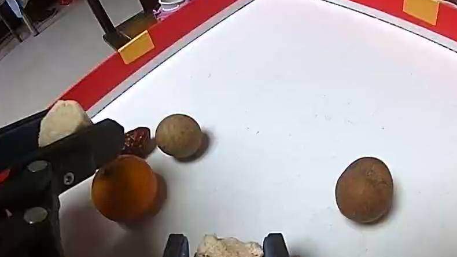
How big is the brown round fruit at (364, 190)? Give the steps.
Physical size ≈ 2.5 cm
Edge pixels: (364, 157), (364, 223)
Size in the image = 223 - 157 = 66 px
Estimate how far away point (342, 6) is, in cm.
23.1
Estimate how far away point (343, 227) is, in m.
0.137
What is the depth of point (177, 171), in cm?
18.1
